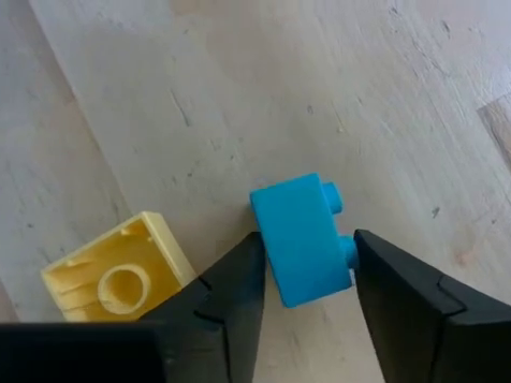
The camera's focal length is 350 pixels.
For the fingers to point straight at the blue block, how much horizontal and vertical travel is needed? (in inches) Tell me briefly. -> Shift 0.2 in left and 0.4 in up.
